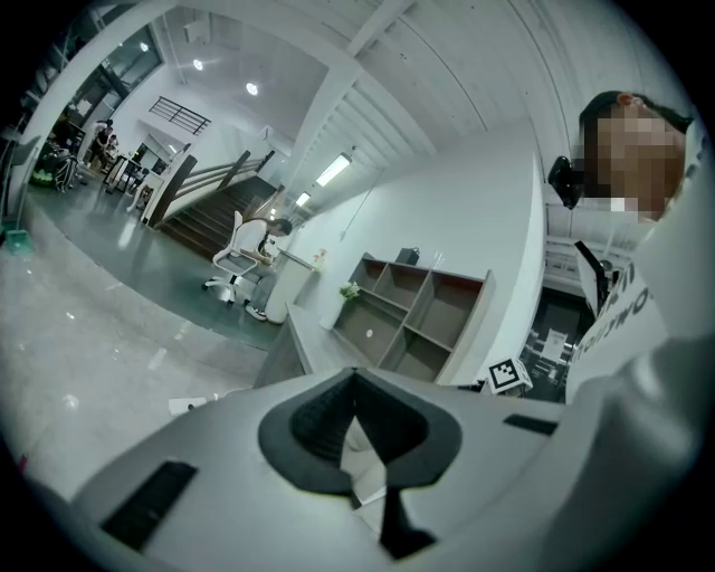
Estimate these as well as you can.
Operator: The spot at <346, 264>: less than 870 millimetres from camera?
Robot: No
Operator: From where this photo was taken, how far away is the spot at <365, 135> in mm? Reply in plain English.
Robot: The distance between the lens and the spot at <365, 135> is 1824 millimetres.
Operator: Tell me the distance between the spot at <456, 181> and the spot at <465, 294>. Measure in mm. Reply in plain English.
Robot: As the crow flies, the spot at <456, 181> to the spot at <465, 294> is 929 millimetres.
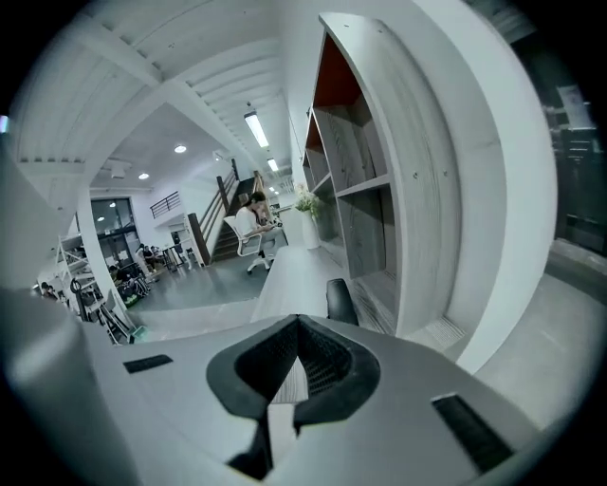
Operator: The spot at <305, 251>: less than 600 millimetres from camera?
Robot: No
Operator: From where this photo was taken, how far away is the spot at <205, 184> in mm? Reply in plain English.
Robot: The distance between the lens and the spot at <205, 184> is 3620 millimetres.
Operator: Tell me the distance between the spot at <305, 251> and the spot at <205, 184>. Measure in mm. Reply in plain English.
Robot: As the crow flies, the spot at <305, 251> to the spot at <205, 184> is 4378 millimetres.
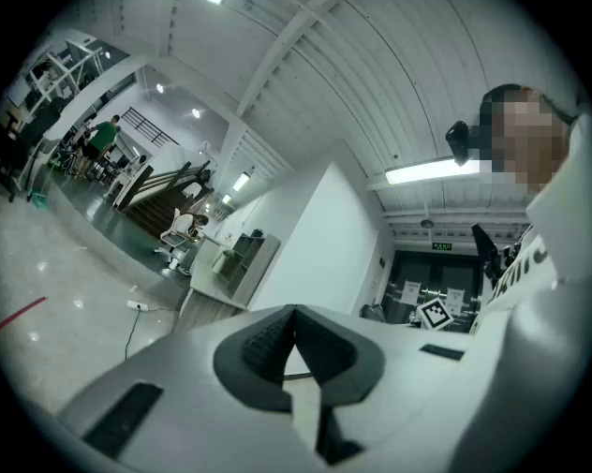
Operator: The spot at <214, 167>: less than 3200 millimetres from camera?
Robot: No
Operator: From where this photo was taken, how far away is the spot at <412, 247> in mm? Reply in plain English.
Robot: The distance between the lens and the spot at <412, 247> is 2649 millimetres.
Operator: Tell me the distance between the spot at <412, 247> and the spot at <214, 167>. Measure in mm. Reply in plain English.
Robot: As the crow flies, the spot at <412, 247> to the spot at <214, 167> is 8449 millimetres.
